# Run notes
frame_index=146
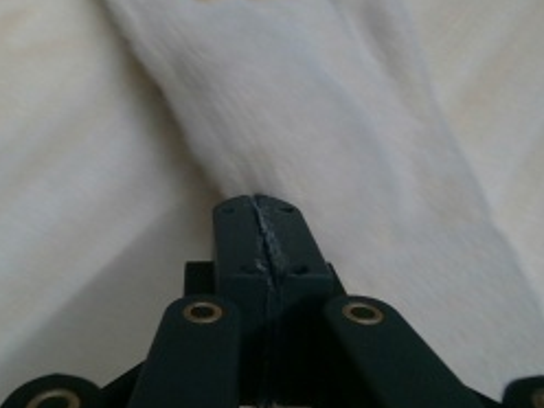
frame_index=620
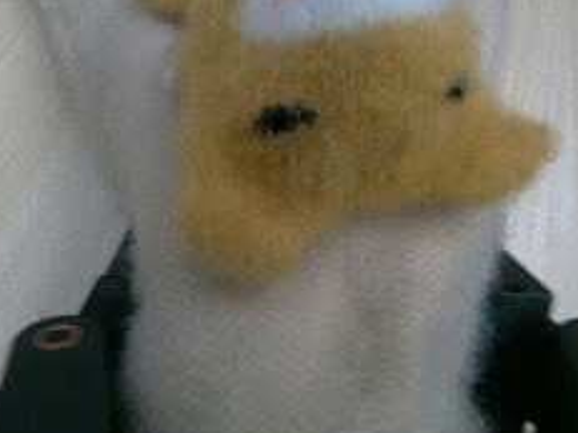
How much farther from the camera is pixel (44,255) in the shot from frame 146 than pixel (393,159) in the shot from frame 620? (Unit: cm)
5.1 cm.

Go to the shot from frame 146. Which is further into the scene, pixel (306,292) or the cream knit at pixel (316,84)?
The cream knit at pixel (316,84).

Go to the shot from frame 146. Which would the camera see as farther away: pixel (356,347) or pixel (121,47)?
Pixel (121,47).

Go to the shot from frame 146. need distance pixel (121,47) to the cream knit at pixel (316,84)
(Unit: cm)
6.1 cm.

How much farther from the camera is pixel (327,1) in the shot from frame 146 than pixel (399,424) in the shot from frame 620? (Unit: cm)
10.2 cm.

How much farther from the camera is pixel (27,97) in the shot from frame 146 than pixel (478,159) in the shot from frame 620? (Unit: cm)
6.2 cm.

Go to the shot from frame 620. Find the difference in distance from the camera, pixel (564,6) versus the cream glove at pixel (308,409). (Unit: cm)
8.2 cm.

